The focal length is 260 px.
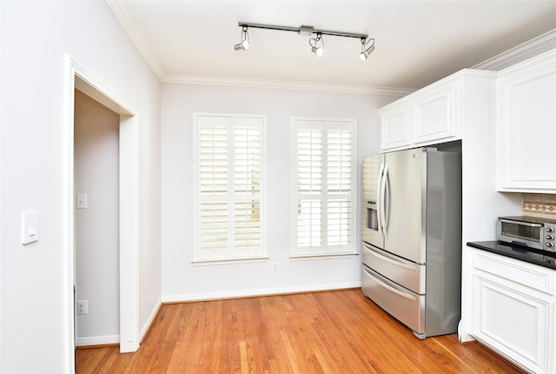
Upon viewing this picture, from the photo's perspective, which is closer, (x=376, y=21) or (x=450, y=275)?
(x=376, y=21)

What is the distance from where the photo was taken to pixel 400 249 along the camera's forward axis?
8.51 ft

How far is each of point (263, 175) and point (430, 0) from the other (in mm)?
2192

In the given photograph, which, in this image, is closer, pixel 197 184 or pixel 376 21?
pixel 376 21

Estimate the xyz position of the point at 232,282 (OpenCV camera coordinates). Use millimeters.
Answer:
(-554, 1155, 3207)

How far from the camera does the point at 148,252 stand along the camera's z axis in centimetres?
257

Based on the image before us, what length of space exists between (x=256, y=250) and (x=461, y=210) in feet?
7.17

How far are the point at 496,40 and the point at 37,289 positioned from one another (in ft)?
11.7

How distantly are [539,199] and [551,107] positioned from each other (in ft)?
2.80

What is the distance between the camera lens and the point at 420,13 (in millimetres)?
1940

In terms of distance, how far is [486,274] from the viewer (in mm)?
2160

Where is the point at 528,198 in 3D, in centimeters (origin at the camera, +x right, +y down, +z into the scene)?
(227, 11, 239)

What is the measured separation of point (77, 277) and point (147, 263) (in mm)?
535

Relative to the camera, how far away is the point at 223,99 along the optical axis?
317cm

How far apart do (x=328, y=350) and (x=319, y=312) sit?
24.9 inches

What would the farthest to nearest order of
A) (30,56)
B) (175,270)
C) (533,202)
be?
(175,270)
(533,202)
(30,56)

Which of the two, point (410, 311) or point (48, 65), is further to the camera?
point (410, 311)

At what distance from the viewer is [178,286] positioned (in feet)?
10.2

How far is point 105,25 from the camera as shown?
1671mm

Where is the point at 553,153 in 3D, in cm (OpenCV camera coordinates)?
(201, -24, 193)

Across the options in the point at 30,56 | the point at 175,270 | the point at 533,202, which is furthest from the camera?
the point at 175,270

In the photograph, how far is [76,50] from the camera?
1.34 meters

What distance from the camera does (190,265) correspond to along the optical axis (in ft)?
10.2
